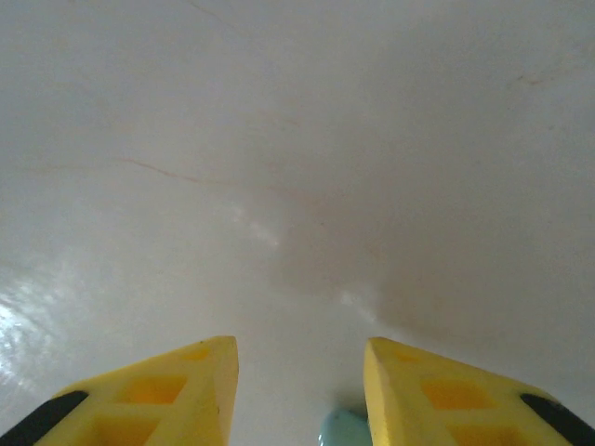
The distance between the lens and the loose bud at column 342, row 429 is 112 mm.
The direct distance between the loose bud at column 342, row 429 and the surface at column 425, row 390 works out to 55 mm.
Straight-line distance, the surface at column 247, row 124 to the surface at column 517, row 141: 62 mm.
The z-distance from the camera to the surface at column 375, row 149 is 86 mm.
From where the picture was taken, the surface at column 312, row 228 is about 98 mm away.
